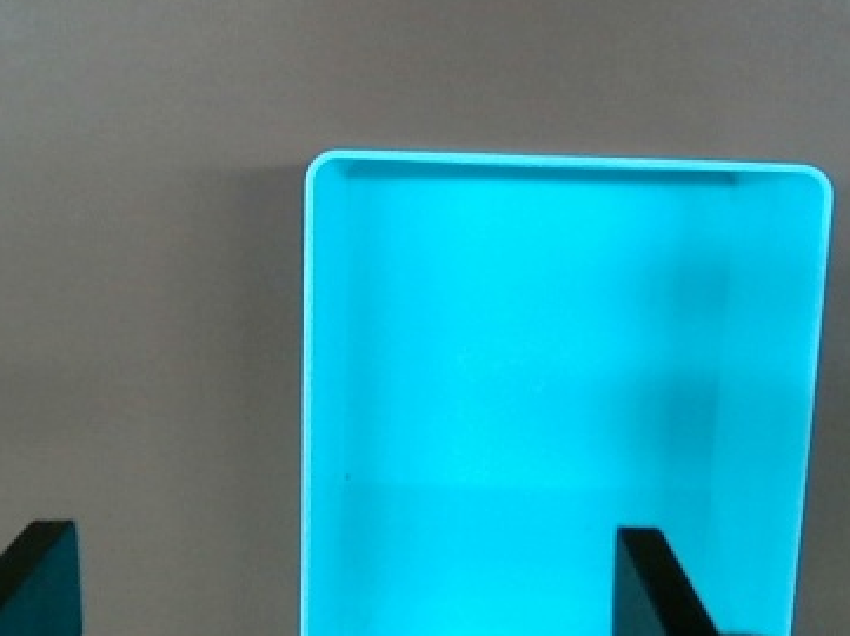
Would you say the turquoise bin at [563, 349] is less than 200mm from the gripper's fingertips? -> No.
